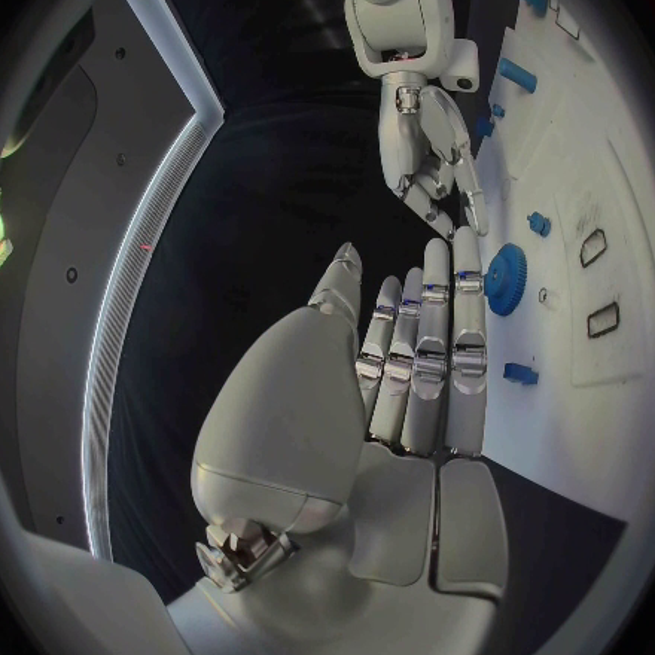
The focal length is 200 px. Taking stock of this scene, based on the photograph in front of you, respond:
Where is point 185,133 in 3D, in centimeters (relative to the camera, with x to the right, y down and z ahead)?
(-104.3, -113.0, 98.1)

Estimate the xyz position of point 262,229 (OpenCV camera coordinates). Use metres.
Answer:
(-0.261, -0.313, 0.749)

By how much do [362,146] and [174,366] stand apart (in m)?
1.127

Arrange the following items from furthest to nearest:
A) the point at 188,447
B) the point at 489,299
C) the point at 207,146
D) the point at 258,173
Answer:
1. the point at 207,146
2. the point at 258,173
3. the point at 188,447
4. the point at 489,299

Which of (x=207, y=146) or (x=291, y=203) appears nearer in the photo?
(x=291, y=203)

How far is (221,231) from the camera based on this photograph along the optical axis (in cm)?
81.7

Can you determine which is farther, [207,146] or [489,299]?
[207,146]

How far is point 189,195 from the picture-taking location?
97.8cm

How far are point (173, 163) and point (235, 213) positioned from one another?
2.687 ft

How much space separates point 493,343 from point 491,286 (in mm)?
50

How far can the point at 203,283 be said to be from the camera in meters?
0.782

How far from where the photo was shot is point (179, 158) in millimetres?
985

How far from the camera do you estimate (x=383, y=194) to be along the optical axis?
64.8 centimetres

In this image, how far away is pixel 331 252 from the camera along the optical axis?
0.655 m

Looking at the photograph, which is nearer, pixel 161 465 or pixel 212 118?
pixel 161 465

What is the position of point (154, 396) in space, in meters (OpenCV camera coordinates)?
(-0.851, 0.279, 0.752)

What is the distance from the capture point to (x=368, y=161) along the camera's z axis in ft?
2.271

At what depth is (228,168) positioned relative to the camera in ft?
3.017

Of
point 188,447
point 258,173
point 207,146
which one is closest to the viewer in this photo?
point 188,447

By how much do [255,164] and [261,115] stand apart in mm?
446

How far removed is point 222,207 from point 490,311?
3.530 ft

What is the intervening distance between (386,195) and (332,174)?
233 millimetres

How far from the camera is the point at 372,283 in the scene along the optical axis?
59.8cm
